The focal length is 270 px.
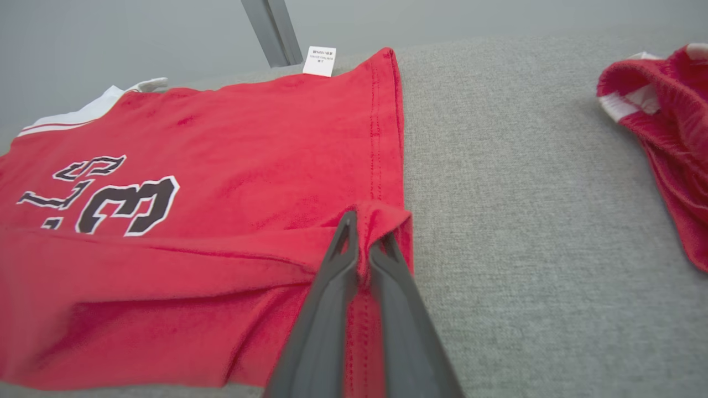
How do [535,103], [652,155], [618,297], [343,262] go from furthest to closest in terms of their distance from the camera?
[535,103] → [652,155] → [618,297] → [343,262]

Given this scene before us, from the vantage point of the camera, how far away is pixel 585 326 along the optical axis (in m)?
0.102

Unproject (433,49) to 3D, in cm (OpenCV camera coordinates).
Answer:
(7.5, -13.9, 25.5)

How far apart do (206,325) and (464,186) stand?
14.5cm

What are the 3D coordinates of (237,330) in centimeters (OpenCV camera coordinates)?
(-5.0, 5.8, 11.7)

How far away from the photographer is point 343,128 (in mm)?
187

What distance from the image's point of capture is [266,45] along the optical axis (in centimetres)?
55.9

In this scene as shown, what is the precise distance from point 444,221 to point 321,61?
0.188m

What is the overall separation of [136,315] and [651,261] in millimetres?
233

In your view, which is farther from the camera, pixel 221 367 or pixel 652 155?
pixel 652 155

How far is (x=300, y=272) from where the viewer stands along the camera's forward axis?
0.387 feet

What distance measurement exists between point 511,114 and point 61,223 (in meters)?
0.311

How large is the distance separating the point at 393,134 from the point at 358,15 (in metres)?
0.453

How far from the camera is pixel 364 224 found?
0.096 meters

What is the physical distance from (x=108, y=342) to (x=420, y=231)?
0.161 meters

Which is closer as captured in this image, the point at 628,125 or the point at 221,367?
the point at 221,367

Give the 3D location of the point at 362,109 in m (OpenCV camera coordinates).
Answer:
(0.006, -0.063, 0.197)

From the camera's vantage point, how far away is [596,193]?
13.4cm

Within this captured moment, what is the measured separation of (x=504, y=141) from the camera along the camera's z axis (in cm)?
16.4

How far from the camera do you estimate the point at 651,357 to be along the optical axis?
9.2cm

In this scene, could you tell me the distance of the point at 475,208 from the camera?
0.458ft

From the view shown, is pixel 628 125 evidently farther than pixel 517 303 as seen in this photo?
Yes

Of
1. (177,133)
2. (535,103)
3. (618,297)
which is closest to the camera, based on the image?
(618,297)
